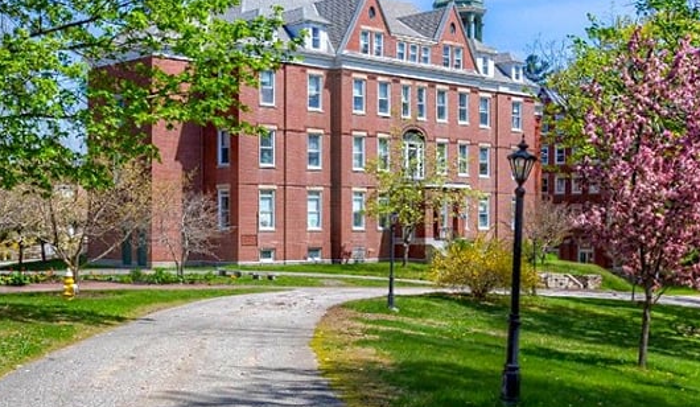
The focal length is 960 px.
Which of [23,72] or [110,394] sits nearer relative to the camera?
[110,394]

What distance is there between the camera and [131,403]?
12043 mm

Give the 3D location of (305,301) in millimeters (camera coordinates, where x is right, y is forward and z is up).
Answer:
(-1337, 29111, -2981)

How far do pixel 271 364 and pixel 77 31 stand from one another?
28.0ft

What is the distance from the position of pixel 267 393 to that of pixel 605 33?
63.9 ft

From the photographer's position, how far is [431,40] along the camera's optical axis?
58789mm

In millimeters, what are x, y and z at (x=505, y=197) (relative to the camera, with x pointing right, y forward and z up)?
(10336, 63390, 395)

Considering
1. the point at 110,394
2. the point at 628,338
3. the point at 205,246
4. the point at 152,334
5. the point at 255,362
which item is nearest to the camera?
the point at 110,394

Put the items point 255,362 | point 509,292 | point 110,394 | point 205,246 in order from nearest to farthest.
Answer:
point 110,394 → point 255,362 → point 509,292 → point 205,246

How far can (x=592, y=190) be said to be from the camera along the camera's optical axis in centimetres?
7609

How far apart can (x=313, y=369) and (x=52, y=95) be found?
24.2 ft

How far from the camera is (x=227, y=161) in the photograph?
51.3 meters

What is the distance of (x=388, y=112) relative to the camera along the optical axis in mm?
56069

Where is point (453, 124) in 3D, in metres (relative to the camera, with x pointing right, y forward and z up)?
(6.51, 59.71, 4.93)

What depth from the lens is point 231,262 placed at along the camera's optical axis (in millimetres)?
50473

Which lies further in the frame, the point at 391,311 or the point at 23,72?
the point at 391,311

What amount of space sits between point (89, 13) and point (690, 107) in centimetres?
1213

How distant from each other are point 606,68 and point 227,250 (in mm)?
26766

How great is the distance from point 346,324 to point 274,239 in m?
29.3

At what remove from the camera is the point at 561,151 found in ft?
258

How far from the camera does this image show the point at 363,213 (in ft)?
170

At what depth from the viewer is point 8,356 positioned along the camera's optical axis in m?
15.8

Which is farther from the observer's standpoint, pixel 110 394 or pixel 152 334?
pixel 152 334
